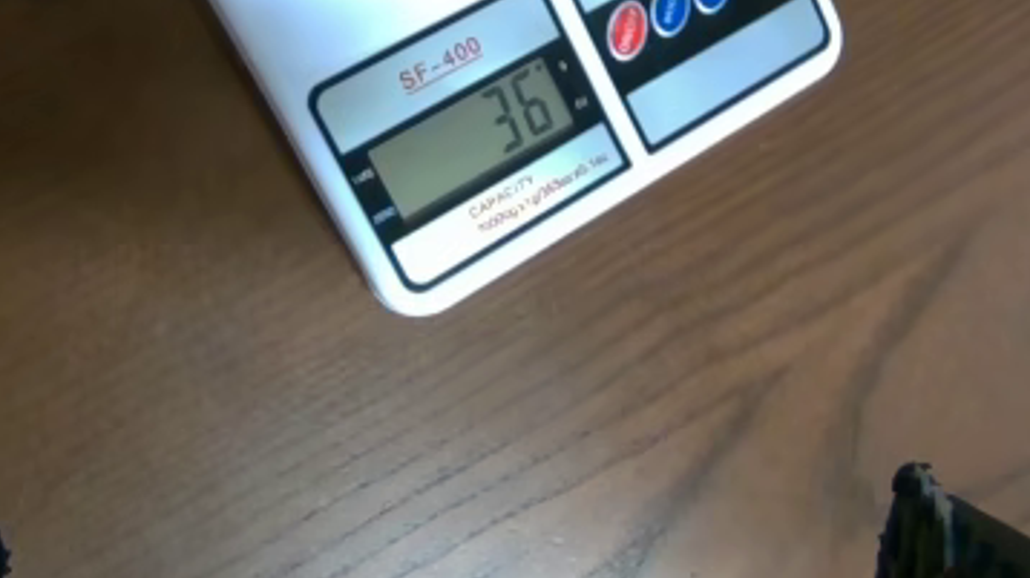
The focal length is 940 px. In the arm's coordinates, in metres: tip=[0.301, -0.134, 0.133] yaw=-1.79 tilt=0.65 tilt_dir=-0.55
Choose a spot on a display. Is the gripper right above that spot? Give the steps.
Display: at (510, 119)
Going straight down, the gripper lands at: (305, 430)
Error right in the image ≈ 0.046 m
Error up in the image ≈ 0.077 m
Image right, in the arm's axes = (cos(yaw), sin(yaw)) = (cos(-1.79), sin(-1.79)) = (-0.217, -0.976)
Image up, in the arm's axes = (-sin(yaw), cos(yaw)) = (0.976, -0.217)
Move = error right × image right + error up × image up = 0.046 × (-0.217, -0.976) + 0.077 × (0.976, -0.217) = (0.065, -0.062) m
Target = tip + move = (0.301, -0.134) + (0.065, -0.062) = (0.366, -0.196) m
Distance to move = √(0.065² + (-0.062)²) = 0.090 m
Lined up (within 0.02 m)? 0.090 ≥ 0.02, so no
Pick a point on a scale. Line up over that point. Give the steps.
Scale: at (516, 33)
Going straight down, the gripper lands at: (305, 430)
Error right in the image ≈ 0.047 m
Error up in the image ≈ 0.098 m
Image right, in the arm's axes = (cos(yaw), sin(yaw)) = (cos(-1.79), sin(-1.79)) = (-0.217, -0.976)
Image up, in the arm's axes = (-sin(yaw), cos(yaw)) = (0.976, -0.217)
Move = error right × image right + error up × image up = 0.047 × (-0.217, -0.976) + 0.098 × (0.976, -0.217) = (0.085, -0.067) m
Target = tip + move = (0.301, -0.134) + (0.085, -0.067) = (0.386, -0.201) m
Distance to move = √(0.085² + (-0.067)²) = 0.108 m
Lined up before moving (within 0.02 m)? 0.108 ≥ 0.02, so no
